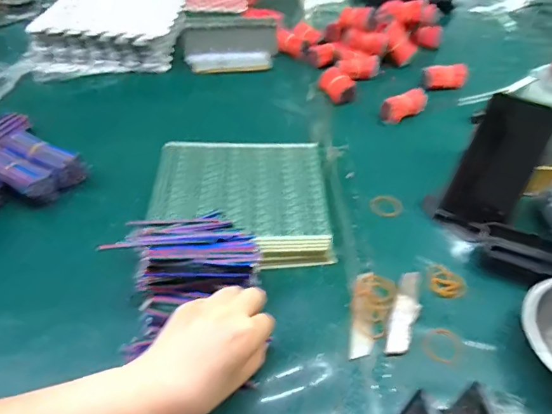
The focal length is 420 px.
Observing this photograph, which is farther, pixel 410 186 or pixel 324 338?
pixel 410 186

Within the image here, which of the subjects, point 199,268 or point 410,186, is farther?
point 410,186

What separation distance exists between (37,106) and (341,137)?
48.5cm

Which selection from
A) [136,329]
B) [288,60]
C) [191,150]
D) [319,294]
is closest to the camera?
[136,329]

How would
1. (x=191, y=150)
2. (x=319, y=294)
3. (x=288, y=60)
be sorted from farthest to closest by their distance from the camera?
(x=288, y=60) → (x=191, y=150) → (x=319, y=294)

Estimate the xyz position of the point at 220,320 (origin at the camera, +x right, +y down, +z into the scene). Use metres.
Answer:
(-0.041, 0.084, 0.310)

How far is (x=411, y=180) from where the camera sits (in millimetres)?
559

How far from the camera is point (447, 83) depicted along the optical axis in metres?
0.704

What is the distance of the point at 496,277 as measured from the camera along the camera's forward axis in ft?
1.487

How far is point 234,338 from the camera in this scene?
0.300 m

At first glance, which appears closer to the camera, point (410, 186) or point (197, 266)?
point (197, 266)

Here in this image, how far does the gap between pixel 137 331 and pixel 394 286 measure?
255mm

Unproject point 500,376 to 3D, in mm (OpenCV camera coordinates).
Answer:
(199, 150, 375)

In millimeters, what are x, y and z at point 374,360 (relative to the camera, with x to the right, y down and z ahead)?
(89, 139, 382)

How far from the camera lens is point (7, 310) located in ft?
1.324

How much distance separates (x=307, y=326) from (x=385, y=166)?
27.0 cm

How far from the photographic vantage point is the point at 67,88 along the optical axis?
70.7 cm

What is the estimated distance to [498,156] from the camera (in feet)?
1.543

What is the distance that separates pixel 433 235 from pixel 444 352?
147 millimetres

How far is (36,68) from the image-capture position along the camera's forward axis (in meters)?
0.701

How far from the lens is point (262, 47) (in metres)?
0.776

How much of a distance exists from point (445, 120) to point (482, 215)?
221mm

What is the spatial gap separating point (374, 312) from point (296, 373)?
0.099m
